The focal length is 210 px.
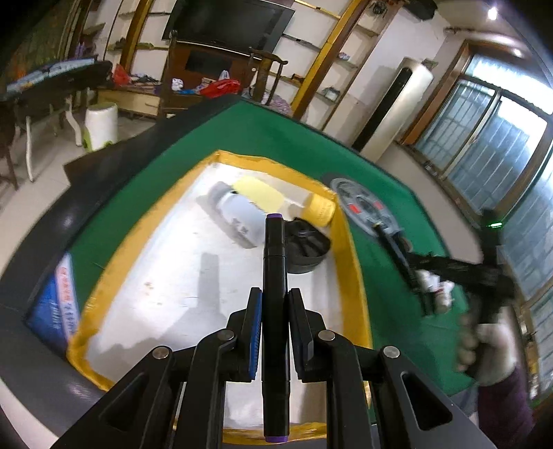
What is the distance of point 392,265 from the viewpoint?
1.085 feet

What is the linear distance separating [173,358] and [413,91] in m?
2.30

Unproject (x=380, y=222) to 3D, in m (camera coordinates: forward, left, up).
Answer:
(0.420, -0.223, 0.007)

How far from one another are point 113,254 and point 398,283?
38.6cm

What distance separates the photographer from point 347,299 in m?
0.18

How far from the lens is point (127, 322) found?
11.5 centimetres

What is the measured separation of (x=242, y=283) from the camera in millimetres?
186

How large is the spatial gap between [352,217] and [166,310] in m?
0.34

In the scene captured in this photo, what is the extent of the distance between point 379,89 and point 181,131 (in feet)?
7.73

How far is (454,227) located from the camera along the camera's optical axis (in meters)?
1.09

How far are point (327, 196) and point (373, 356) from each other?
259mm

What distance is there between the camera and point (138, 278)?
0.464 ft

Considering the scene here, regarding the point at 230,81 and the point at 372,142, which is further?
the point at 372,142

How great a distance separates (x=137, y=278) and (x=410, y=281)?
1.244ft

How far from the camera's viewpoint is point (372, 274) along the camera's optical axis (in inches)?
11.22

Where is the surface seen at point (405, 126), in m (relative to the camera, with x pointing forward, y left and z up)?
(1.769, -1.343, 1.053)

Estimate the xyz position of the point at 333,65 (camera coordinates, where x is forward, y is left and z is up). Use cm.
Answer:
(168.9, -58.6, 164.6)

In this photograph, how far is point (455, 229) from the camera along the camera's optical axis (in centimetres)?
108.2

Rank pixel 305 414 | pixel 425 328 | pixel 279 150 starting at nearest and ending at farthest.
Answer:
1. pixel 305 414
2. pixel 425 328
3. pixel 279 150

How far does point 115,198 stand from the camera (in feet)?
0.62

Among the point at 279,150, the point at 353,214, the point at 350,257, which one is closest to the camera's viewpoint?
the point at 350,257

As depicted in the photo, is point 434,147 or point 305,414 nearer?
point 305,414

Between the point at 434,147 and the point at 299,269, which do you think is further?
the point at 434,147
